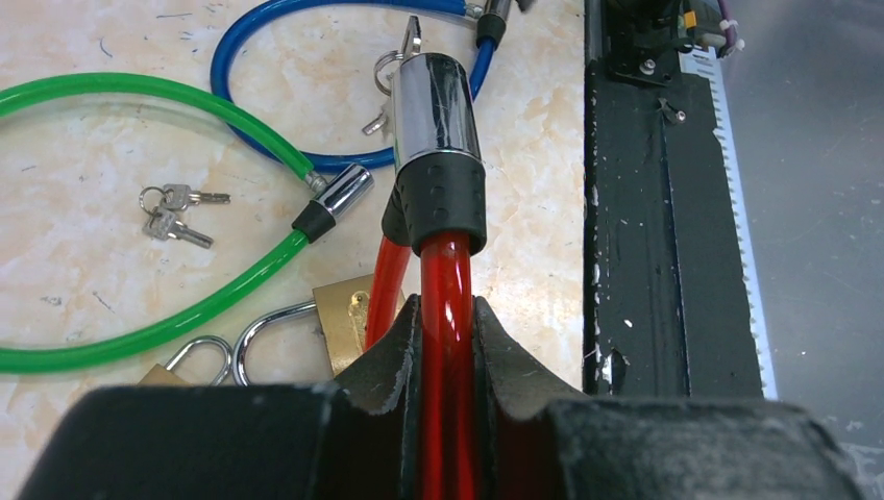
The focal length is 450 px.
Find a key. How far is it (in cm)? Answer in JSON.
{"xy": [164, 228], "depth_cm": 27.0}
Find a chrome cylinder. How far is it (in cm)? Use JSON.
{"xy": [434, 120], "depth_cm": 12.1}
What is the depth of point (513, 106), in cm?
36.4
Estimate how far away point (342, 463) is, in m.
0.042
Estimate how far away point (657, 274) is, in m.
0.321
